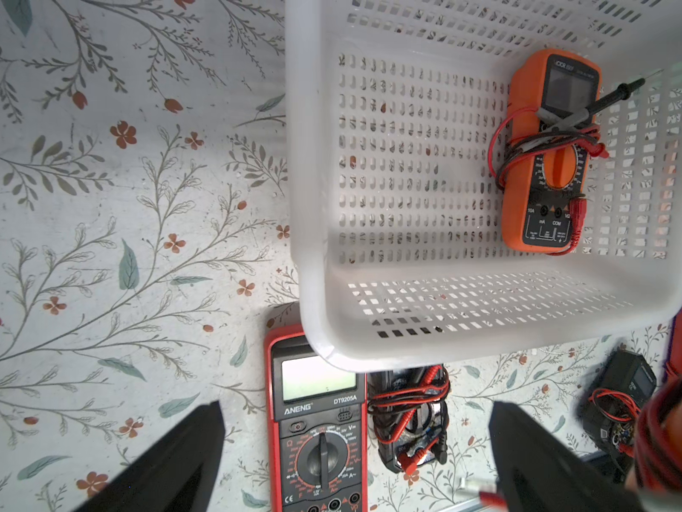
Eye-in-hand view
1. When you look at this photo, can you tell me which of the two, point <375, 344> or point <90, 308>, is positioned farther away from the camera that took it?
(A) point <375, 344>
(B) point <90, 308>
B
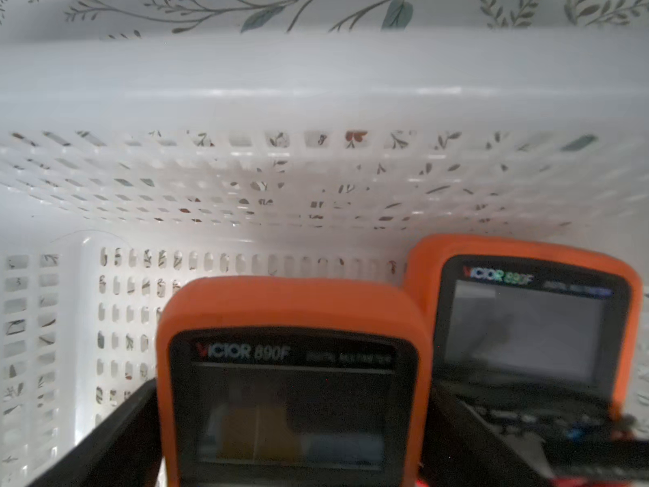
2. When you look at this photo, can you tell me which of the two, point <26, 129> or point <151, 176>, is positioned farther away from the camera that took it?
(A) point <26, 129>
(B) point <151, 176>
B
